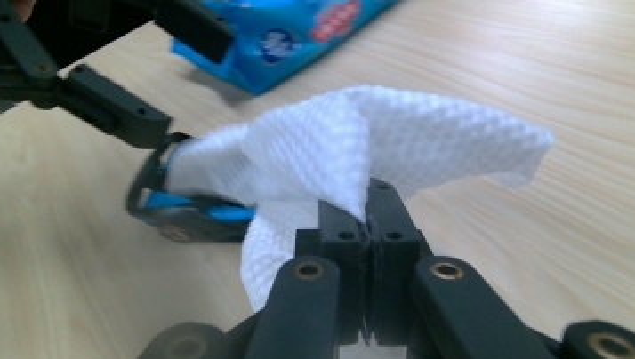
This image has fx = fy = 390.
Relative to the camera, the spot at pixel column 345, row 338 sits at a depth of 8 cm.
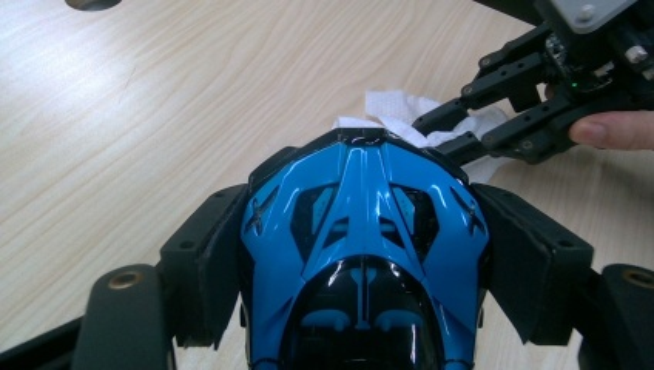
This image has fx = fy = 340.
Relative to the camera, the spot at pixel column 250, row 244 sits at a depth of 8 cm.
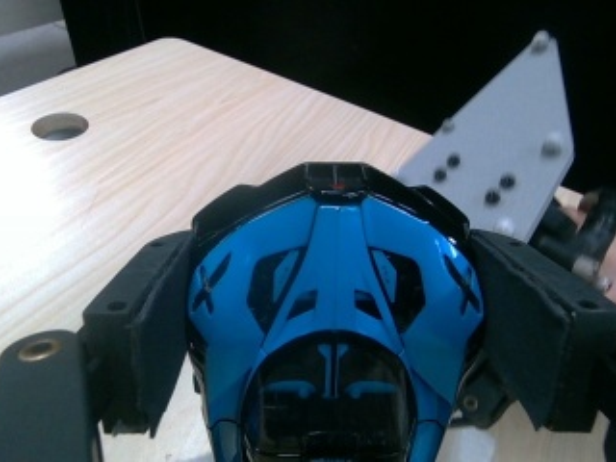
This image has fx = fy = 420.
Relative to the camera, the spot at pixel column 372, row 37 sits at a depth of 80 cm.
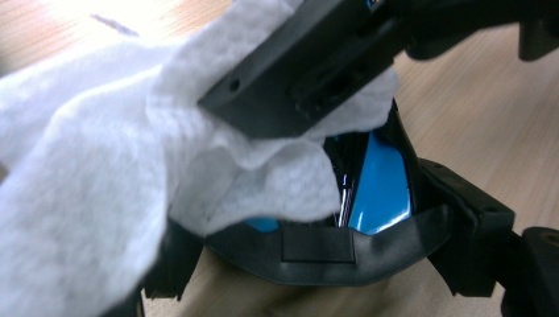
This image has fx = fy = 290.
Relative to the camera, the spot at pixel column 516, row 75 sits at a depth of 14 cm.
